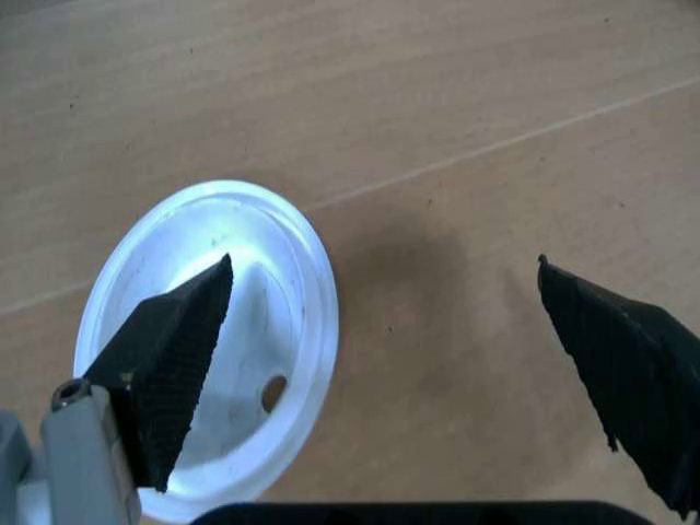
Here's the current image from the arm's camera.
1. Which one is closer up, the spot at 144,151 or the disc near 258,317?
the disc near 258,317
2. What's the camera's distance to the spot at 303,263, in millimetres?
142 millimetres
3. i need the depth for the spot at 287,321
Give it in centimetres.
14 centimetres
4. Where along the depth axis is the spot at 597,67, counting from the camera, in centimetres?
19 centimetres
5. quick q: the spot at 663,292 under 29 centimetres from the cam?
yes
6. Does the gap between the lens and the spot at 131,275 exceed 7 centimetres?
yes
